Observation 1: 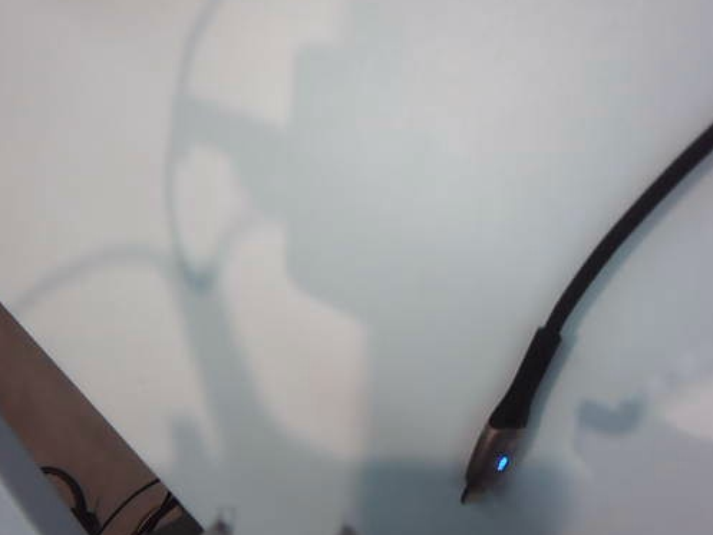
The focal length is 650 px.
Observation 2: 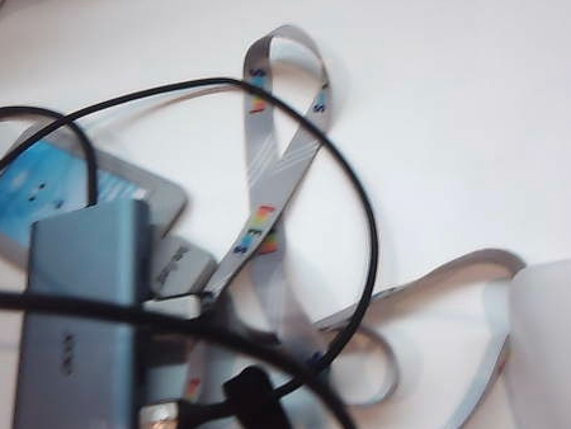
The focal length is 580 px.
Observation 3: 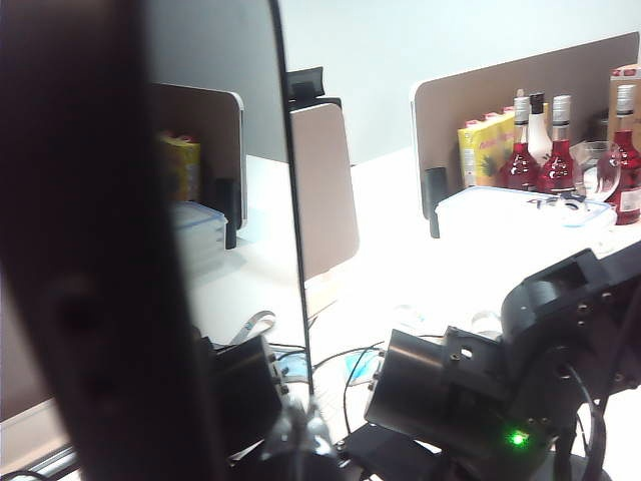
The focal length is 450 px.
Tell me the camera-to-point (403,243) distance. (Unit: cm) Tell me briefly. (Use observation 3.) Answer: Its depth is about 108.5 cm.
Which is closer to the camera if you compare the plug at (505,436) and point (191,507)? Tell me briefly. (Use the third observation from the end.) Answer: The plug at (505,436), by the look of it.
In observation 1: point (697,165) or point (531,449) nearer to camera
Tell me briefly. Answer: Going with point (697,165).
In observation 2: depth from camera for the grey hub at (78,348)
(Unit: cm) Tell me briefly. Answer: The camera is 22.4 cm from the grey hub at (78,348).
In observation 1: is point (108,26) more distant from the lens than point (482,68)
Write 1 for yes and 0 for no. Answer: 1
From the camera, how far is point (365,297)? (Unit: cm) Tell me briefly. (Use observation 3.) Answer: 87.0 cm, roughly.
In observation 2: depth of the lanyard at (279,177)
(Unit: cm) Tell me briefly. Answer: About 26.3 cm from the camera.
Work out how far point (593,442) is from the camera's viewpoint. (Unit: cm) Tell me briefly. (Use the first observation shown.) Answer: Point (593,442) sits about 15.1 cm away.
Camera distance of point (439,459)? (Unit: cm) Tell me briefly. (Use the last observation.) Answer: 31.1 cm or so.
